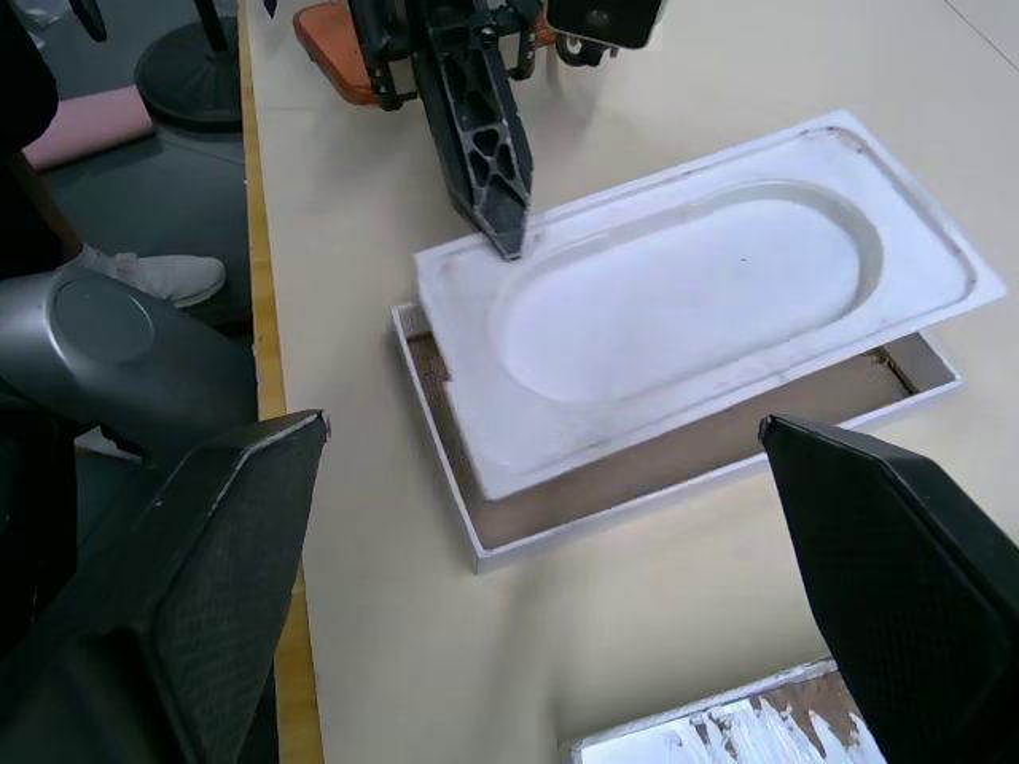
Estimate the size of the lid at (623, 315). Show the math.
True size: about 16.6 cm
Endpoints: (453, 377), (933, 203)
Size in pixels = sqrt((933 - 453)^2 + (377 - 203)^2) = 511 px
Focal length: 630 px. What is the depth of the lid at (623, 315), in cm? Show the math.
Depth = focal length * true size / size in pixels = 630 * 16.6 / 511 = 20.5 cm
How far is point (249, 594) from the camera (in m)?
0.070
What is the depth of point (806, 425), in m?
0.092
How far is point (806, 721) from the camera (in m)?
0.165
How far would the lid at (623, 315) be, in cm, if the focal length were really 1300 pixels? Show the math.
Depth = focal length * true size / size in pixels = 1300 * 16.6 / 511 = 42.2 cm
